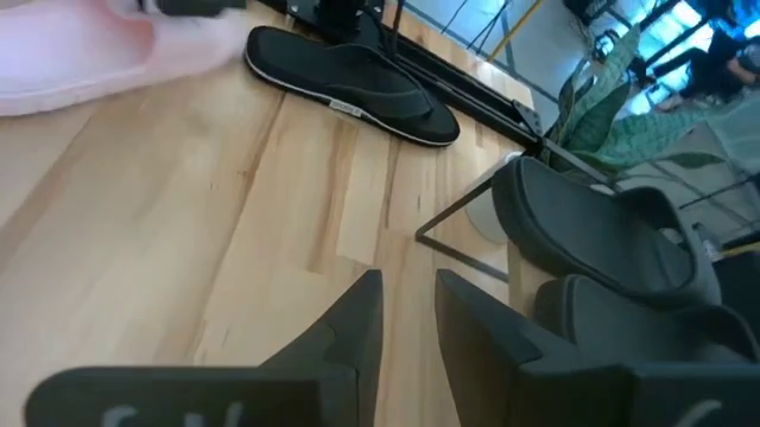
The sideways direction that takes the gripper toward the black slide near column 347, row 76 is left.
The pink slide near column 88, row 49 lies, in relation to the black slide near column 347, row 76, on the left side of it in the image.
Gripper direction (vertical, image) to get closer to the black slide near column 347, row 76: up.
